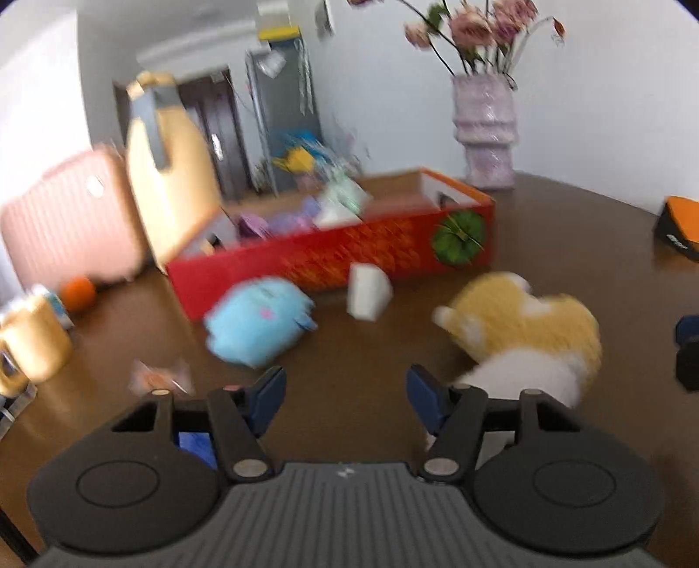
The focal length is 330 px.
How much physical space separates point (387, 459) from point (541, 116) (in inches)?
31.56

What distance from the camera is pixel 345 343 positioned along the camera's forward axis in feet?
0.811

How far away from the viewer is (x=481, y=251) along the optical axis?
0.304 meters

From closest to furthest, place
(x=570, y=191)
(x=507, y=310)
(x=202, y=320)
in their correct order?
(x=507, y=310) < (x=202, y=320) < (x=570, y=191)

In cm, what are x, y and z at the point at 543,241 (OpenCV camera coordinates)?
(24.2, -6.2, 34.7)

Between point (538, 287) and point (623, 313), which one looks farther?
point (538, 287)

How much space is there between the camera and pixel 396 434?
0.168 metres

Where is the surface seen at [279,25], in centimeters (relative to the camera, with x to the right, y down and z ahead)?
(-73.7, -290.5, 262.0)

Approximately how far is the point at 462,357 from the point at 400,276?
0.116 metres

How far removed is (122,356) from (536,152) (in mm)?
904

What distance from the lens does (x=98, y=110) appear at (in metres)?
1.889

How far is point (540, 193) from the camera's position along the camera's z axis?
1.731 ft

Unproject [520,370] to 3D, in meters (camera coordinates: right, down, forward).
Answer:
(0.075, 0.034, 0.125)

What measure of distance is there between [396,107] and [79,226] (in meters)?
1.384

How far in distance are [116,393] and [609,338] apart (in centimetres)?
40.8

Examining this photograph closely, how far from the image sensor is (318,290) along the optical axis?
11.98 inches

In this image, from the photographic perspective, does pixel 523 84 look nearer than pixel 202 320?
No

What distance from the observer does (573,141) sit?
533 mm

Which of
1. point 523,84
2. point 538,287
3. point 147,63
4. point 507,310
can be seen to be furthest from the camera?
point 147,63

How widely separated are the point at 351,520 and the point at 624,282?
1.137ft

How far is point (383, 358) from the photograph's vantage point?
22.6 centimetres

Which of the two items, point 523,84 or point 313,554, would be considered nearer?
point 313,554

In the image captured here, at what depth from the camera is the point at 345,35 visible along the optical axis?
1.515 m
